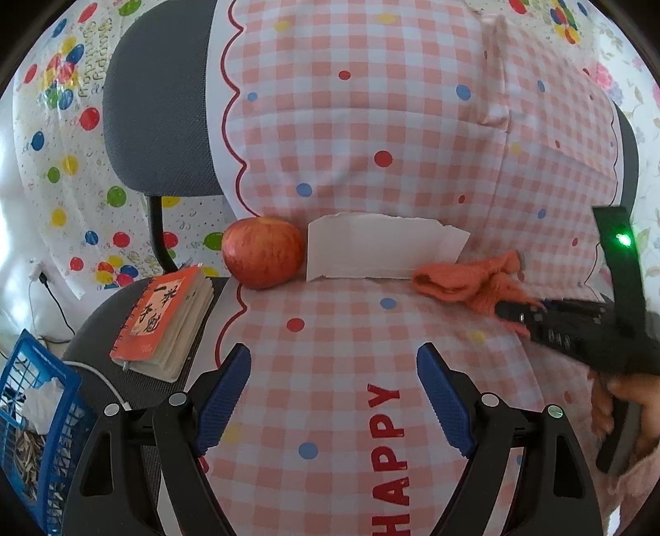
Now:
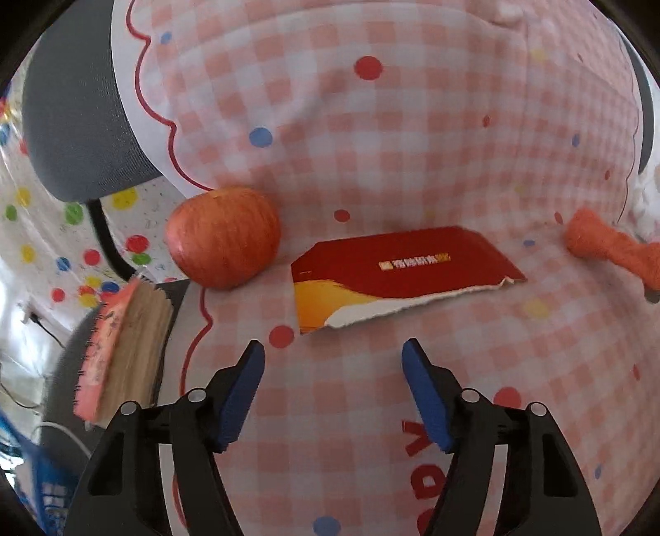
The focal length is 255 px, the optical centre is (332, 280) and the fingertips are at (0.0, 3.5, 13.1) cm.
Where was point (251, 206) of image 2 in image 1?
[290, 235]
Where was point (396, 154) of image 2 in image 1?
[392, 217]
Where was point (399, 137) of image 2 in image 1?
[395, 207]
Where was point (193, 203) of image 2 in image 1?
[250, 224]
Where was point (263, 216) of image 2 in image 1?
[296, 244]
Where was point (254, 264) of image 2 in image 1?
[284, 275]
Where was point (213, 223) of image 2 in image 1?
[264, 242]
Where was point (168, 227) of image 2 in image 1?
[227, 236]
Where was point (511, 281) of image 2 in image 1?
[460, 314]
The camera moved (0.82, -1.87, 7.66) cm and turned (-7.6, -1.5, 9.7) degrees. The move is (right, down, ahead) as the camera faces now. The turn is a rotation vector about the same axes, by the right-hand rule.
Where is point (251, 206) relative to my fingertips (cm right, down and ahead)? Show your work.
Match in image 1: (290, 235)
Lens distortion: too large to triangulate
Estimated depth ≈ 15.0 cm
Right of the camera ≈ -5.1 cm
Down from the camera ≈ -4.7 cm
Offset = (right, down, depth) − fingertips = (-5.1, -4.7, 15.0) − (0.0, 3.5, 13.1) = (-5.1, -8.2, 1.9) cm
Between the fingers? no
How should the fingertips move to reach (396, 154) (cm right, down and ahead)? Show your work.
Match in image 1: (392, 217)
Lens distortion: too large to triangulate
Estimated depth ≈ 14.6 cm
Right of the camera ≈ 4.1 cm
Down from the camera ≈ -8.1 cm
Offset = (right, down, depth) − fingertips = (4.1, -8.1, 14.6) − (0.0, 3.5, 13.1) = (4.1, -11.6, 1.5) cm
Between the fingers? no
